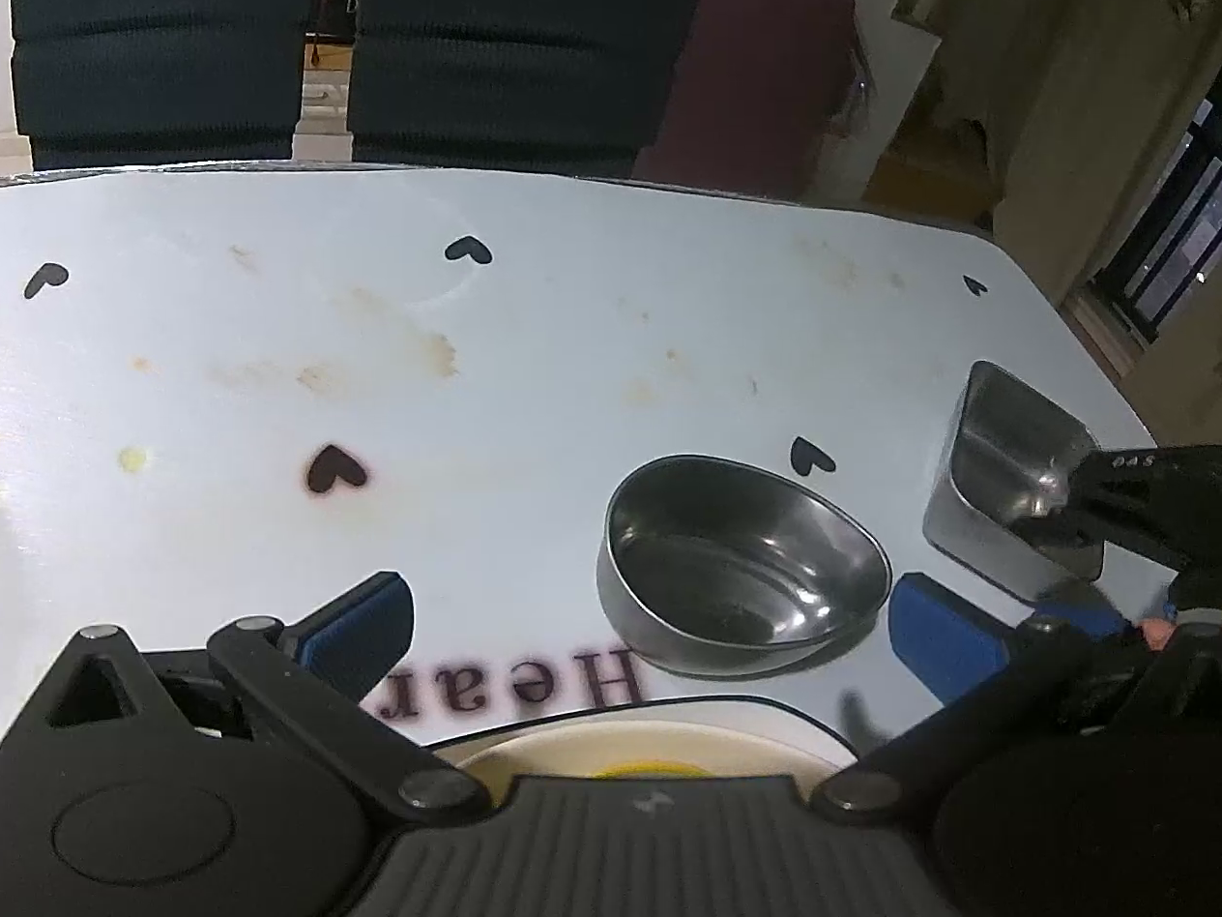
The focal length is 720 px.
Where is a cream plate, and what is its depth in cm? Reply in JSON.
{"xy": [557, 746], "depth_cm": 18.1}
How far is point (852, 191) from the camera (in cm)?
247.2
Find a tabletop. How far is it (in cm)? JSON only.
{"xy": [267, 383], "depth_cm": 30.6}
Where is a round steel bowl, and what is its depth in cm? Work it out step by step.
Location: (741, 576)
Endpoints: (725, 676), (763, 471)
Apparent span = √((763 - 725)² + (676 - 471)²) = 208 px
Real span ≈ 8.7 cm
Depth = focal length × real span / apparent span = 720 × 8.7 / 208 = 30.1 cm
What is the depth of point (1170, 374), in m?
1.917
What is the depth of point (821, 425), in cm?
40.5
